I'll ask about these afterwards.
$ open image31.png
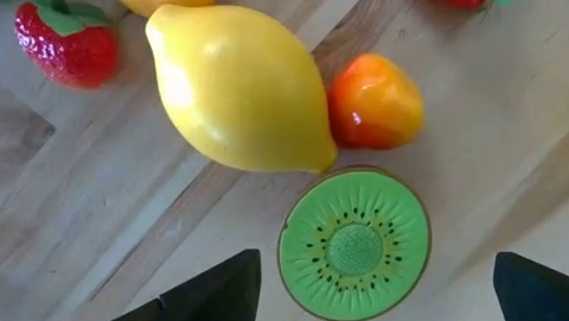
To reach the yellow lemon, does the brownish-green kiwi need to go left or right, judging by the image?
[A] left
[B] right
[A]
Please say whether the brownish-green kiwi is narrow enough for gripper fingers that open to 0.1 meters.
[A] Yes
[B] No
[A]
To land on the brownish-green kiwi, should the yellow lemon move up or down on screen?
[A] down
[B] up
[A]
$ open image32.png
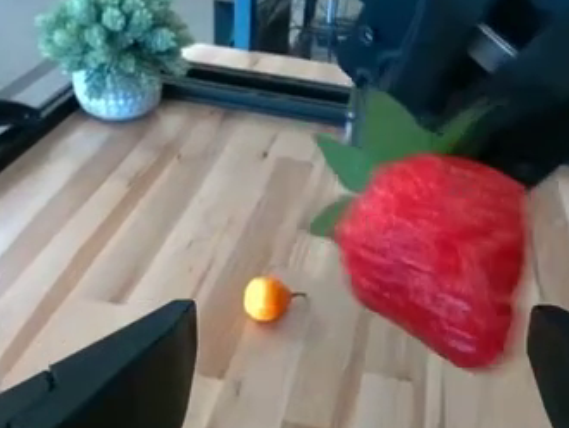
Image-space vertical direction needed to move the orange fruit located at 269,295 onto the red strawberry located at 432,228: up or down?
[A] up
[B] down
[A]
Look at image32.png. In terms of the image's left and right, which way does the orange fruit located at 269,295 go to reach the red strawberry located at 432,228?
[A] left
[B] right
[B]
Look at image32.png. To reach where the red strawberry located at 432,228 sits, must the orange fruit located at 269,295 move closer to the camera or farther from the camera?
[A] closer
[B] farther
[A]
